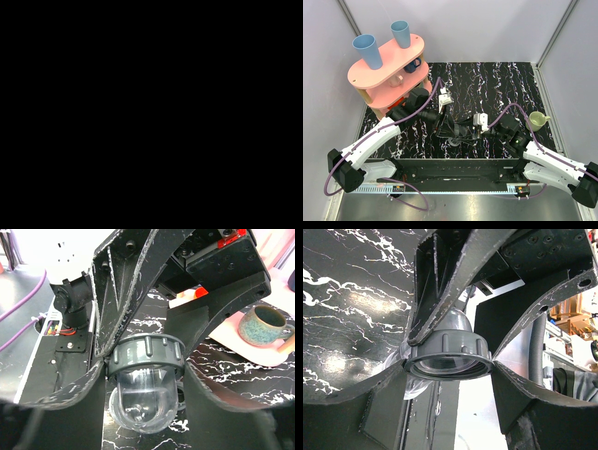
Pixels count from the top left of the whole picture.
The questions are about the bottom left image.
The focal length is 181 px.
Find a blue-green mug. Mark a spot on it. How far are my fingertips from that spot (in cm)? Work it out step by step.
Where the fingertips would meet: at (147, 365), depth ≈ 14.9 cm
Blue-green mug: at (263, 326), depth ≈ 45.8 cm
Ahead = object depth − fingertip depth = 45.8 − 14.9 = 30.9 cm
Right of the fingertips ≈ 29.3 cm
Down from the fingertips ≈ -5.9 cm
Straight-line distance = √(ahead² + right² + down²) = √(30.9² + 29.3² + (-5.9)²) = 43.0 cm
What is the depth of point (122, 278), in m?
0.128
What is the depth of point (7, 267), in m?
0.606
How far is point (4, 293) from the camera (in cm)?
53.2
